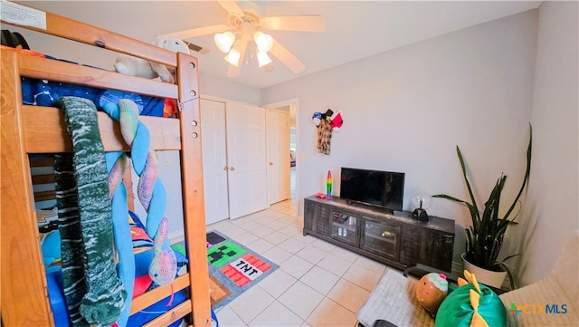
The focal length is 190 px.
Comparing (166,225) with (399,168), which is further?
(399,168)

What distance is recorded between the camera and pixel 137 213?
2.48 meters

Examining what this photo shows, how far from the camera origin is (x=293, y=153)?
31.1 ft

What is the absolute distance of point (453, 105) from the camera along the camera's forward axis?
2.01 metres

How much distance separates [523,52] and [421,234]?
1845 mm

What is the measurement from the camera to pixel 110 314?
54cm

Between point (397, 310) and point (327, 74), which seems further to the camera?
point (327, 74)

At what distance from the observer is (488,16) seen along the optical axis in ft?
5.67

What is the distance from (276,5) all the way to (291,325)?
2545 millimetres

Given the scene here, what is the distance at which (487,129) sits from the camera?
1.87 m

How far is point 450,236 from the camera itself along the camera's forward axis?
180 centimetres

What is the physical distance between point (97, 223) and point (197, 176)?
34cm

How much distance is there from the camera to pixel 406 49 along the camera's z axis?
2240mm

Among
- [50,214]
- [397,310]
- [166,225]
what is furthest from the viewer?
[50,214]

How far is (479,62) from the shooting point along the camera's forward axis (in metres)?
1.87

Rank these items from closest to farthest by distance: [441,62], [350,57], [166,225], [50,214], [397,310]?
[166,225] → [397,310] → [50,214] → [441,62] → [350,57]

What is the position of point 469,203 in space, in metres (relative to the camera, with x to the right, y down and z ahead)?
(1.81, 0.40, 1.93)

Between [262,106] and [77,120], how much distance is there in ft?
11.5

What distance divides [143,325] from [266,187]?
3324mm

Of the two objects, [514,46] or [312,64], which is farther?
[312,64]

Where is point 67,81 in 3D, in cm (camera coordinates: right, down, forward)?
(-66, -25, 57)

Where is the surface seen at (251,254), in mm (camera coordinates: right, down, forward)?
(-463, 1127, 2363)

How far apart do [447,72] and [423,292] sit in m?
2.13
